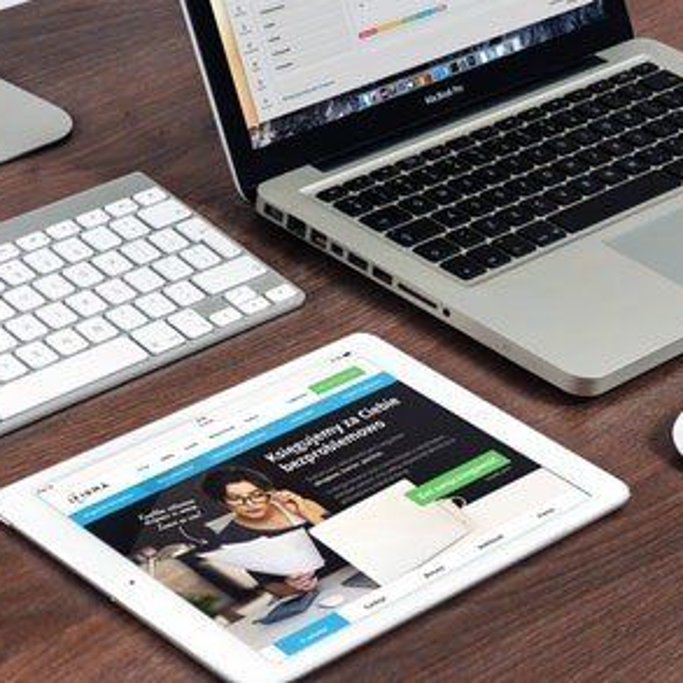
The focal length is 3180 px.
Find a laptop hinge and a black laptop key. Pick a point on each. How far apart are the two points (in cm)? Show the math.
Laptop hinge: at (451, 120), depth: about 225.0 cm
Black laptop key: at (616, 201), depth: about 214.3 cm
Difference across the image: about 12.0 cm
Depth difference = 225.0 - 214.3 = 10.7 cm
Total distance = sqrt(difference across the image^2 + depth difference^2) = sqrt(12.0^2 + 10.7^2) = 16.1 cm
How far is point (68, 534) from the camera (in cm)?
185.9
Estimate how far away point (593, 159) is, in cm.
218.9
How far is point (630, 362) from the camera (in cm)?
197.9
